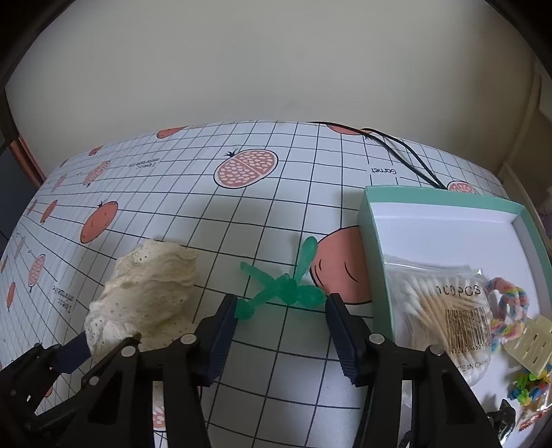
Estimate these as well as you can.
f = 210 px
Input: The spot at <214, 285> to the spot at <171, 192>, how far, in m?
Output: Around 0.123 metres, point to point.
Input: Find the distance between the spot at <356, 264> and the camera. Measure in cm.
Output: The spot at <356, 264> sits about 13.8 centimetres away.
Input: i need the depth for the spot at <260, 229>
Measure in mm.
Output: Somewhere near 162 millimetres.
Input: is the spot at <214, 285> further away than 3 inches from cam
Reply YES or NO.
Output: YES.
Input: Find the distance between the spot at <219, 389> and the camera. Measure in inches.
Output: Somewhere near 3.9 inches.
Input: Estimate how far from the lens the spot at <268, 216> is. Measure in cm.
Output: Its depth is about 16.8 centimetres.
